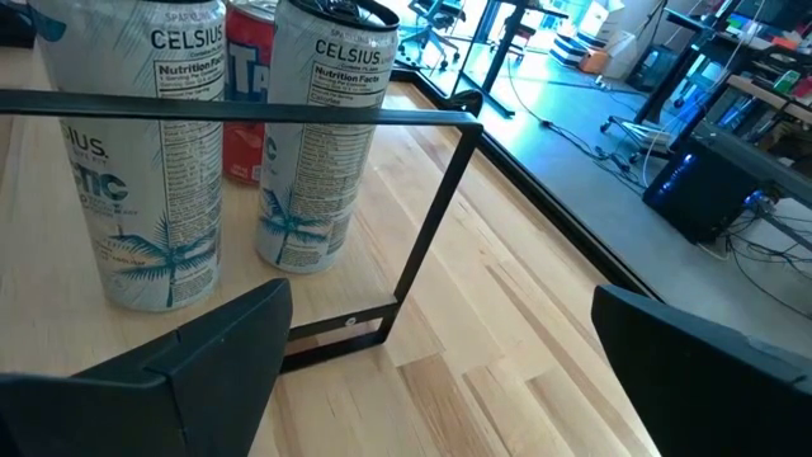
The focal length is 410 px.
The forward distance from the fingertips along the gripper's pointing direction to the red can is 21 centimetres.
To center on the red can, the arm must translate left.
